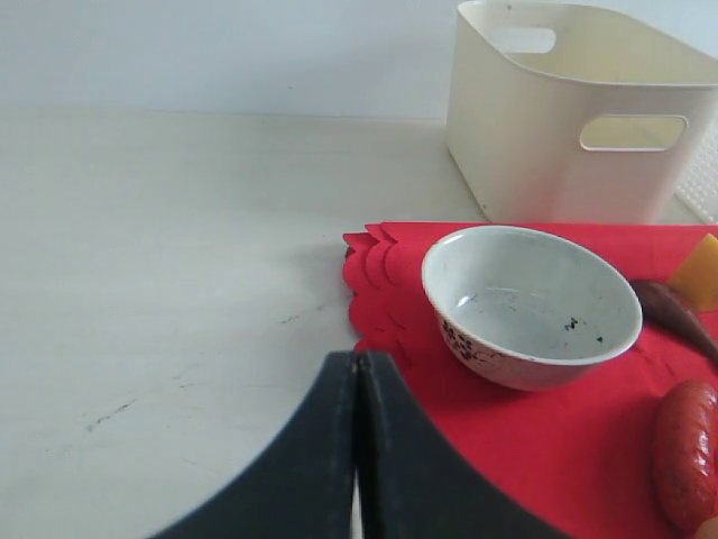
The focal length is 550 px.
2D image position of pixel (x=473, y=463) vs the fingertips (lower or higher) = lower
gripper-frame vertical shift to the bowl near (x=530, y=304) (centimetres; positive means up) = -9.6
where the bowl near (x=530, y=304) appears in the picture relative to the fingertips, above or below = above
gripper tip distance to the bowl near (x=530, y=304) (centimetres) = 27.7
